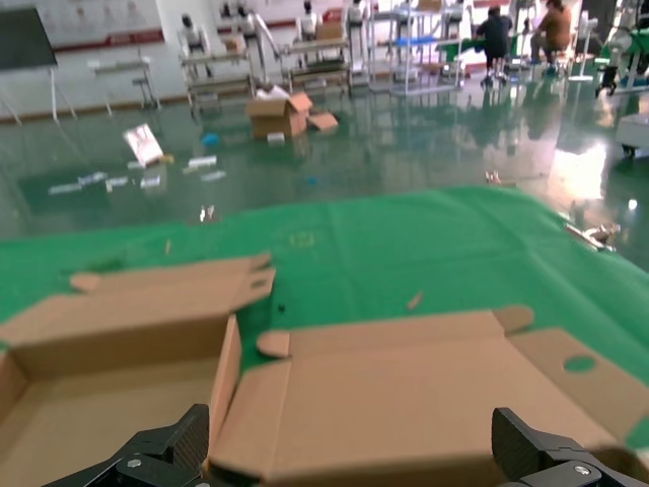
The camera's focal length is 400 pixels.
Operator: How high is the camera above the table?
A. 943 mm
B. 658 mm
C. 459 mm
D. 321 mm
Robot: D
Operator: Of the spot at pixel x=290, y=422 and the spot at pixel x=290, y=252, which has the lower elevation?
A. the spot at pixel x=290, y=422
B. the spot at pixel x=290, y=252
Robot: B
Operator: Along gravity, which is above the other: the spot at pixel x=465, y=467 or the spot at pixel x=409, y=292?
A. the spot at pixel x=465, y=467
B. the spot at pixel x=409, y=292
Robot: A
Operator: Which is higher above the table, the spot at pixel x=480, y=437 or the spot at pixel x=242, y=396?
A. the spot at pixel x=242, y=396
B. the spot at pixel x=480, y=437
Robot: B
